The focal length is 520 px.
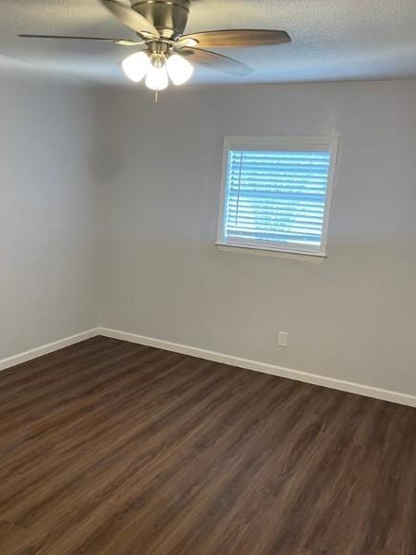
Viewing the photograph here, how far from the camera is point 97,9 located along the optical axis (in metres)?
2.45

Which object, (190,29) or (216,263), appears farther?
(216,263)

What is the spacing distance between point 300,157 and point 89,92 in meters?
2.00

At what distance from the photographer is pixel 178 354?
16.0 ft

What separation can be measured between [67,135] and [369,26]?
2.81 meters

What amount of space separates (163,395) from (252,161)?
81.8 inches

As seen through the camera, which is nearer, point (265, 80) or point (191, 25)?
point (191, 25)

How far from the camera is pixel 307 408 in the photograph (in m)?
3.88

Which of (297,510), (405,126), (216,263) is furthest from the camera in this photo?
(216,263)

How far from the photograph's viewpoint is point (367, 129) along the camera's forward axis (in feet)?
13.0

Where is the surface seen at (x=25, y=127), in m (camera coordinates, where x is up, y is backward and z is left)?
(1.18, -4.03, 1.43)

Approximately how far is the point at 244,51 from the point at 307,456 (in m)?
2.44

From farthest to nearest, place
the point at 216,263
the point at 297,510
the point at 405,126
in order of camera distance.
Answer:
the point at 216,263 > the point at 405,126 > the point at 297,510

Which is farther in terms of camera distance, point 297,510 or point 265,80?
point 265,80

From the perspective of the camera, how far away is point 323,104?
4090 mm

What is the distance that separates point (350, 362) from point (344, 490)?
4.97 feet

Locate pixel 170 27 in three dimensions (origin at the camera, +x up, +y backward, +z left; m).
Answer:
(1.09, -2.28, 0.17)

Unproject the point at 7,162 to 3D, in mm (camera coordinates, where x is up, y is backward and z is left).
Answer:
(875, -3901, 1535)

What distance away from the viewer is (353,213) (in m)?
4.09

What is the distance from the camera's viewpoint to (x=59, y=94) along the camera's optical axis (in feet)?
14.2

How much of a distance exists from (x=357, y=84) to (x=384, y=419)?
248 cm

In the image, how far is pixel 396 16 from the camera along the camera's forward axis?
234cm

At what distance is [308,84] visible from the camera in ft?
13.5
